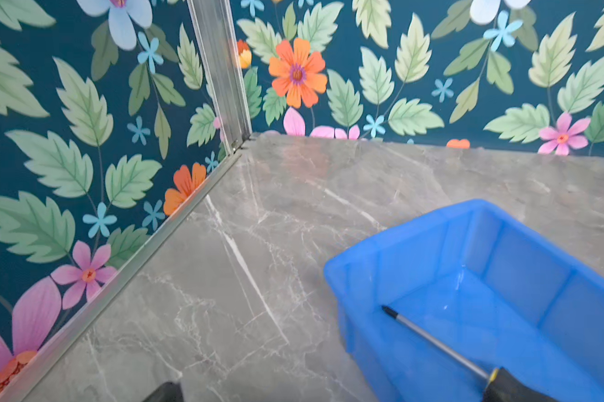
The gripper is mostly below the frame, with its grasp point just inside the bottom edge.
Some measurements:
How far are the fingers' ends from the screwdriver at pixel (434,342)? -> 126 mm
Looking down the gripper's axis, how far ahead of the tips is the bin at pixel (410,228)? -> 117 mm
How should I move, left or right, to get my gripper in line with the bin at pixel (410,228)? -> right
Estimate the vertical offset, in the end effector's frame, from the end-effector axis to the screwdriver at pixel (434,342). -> 66 mm down
